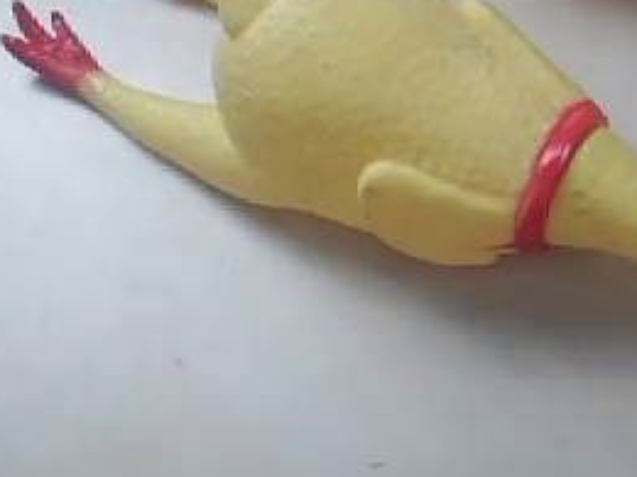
### What's the z-distance of point (312,3) from the camera (metres)? No need to be exact. Leave out the unit.
0.38

### So how far away from us is point (633,103) in this picture (metres)? No need to be exact. Leave out the unit.
0.42

### Where along the depth axis is point (425,23), counting from the camera (metres)? No need to be exact. Leave out the unit.
0.38

### Does the camera see point (60,179) from a shorter distance than point (461,409)?
No

### Give the 3D distance separating point (535,319) and point (312,3). Report lengths in metres. No need to be exact. Leave out the unit.
0.12

### Point (104,23) or point (535,319): which one is farther away from the camera?
point (104,23)

